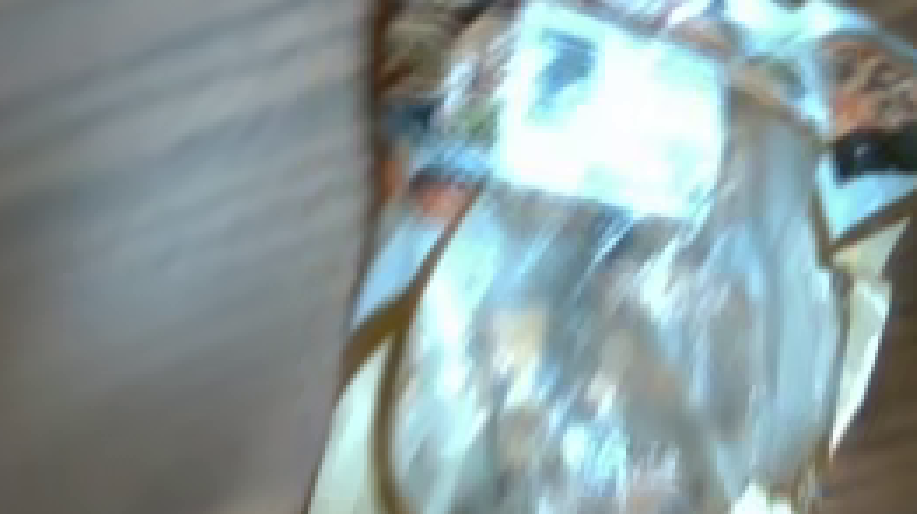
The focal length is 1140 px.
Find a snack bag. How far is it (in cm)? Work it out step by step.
Position in the image: (656, 131)
Edge pixels: (346, 362), (821, 468)
Size in the image = √((821 - 346)² + (468 - 362)²) = 487 px
Physical size ≈ 11.5 cm
Depth = focal length × physical size / size in the image = 1140 × 11.5 / 487 = 26.9 cm
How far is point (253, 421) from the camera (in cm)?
24.3
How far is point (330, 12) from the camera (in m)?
0.251
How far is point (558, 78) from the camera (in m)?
0.244
